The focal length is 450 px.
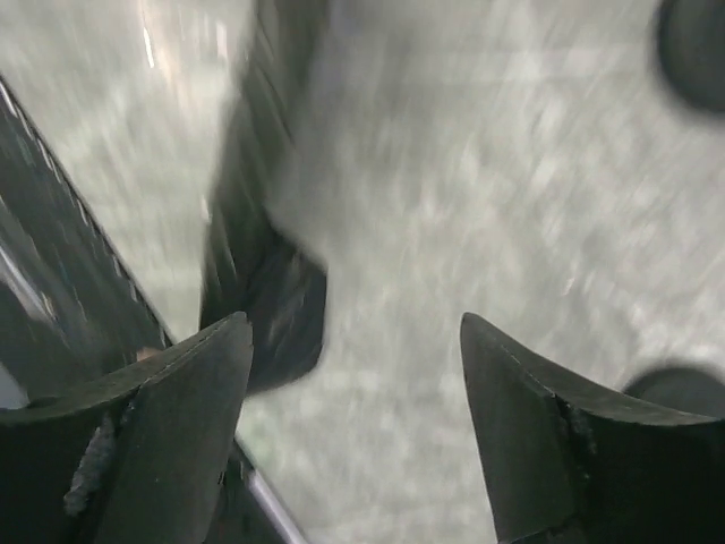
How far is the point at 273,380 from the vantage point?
334mm

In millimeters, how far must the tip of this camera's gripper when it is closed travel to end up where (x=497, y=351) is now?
55

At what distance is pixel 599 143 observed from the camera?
306 mm

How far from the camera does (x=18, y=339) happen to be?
0.32 metres

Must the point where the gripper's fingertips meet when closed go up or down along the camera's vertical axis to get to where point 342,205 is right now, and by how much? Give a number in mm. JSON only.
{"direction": "up", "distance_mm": 63}

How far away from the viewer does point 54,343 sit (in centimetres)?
31.9

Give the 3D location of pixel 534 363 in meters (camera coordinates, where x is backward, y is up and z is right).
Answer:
(-0.099, -0.021, 0.036)

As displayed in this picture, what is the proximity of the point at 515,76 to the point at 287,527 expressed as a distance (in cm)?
39.2

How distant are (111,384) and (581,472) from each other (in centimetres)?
8.5

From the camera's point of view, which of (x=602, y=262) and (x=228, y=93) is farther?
(x=602, y=262)

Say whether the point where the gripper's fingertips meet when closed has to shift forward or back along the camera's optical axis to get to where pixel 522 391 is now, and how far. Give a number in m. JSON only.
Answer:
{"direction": "back", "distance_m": 0.060}

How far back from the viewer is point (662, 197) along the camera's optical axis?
0.32 metres

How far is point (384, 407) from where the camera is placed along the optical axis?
1.145 ft

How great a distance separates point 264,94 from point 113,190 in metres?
0.12

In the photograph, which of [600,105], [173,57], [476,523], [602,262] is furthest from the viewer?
[476,523]

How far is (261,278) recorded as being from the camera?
313 mm

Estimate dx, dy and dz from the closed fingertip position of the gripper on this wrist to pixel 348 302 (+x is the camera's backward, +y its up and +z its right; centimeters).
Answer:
(-17.6, -0.5, -1.1)

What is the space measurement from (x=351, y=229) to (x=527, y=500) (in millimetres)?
241

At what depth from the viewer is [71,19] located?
271mm

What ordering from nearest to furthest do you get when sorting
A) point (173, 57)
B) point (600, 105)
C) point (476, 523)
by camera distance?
point (173, 57), point (600, 105), point (476, 523)

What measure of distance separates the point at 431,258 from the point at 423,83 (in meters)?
0.12

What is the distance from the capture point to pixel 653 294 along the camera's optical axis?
336mm

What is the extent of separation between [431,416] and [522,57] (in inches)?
10.57

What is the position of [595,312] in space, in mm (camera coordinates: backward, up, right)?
(-337, -32, 171)

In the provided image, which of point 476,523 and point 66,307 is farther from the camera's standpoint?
point 476,523

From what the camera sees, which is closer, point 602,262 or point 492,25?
point 492,25

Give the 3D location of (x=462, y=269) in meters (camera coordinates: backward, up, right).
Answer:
(-0.323, 0.000, 0.067)
